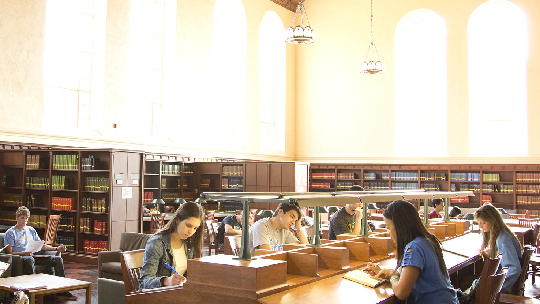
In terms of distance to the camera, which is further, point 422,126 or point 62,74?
point 422,126

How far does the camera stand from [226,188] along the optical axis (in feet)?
37.9

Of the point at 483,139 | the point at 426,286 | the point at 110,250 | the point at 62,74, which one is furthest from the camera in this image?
the point at 483,139

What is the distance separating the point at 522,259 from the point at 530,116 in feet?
34.2

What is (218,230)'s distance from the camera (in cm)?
665

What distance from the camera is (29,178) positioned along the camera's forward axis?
8.41m

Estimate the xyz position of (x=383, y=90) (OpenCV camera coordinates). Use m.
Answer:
(3.27, -1.76, 14.91)

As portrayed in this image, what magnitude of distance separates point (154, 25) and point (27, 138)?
422 centimetres

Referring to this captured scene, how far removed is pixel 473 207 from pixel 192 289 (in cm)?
1240

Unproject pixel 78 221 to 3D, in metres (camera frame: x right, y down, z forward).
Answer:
(-3.10, 1.13, 7.94)

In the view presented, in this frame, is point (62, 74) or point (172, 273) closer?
point (172, 273)

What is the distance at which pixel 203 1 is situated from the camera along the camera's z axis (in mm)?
12673

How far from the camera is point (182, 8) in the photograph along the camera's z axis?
1204 centimetres

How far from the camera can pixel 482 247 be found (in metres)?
4.06

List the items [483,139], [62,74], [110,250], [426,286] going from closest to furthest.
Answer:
[426,286] < [110,250] < [62,74] < [483,139]

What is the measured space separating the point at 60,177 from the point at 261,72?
795 cm

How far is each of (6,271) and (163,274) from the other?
2946 millimetres

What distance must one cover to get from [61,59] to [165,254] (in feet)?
26.2

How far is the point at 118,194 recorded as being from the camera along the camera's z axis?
7.82 meters

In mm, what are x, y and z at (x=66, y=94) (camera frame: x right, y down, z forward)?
(-4048, -1144, 9757)

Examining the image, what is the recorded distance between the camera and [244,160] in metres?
13.7

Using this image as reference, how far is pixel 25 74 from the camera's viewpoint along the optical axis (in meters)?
8.85
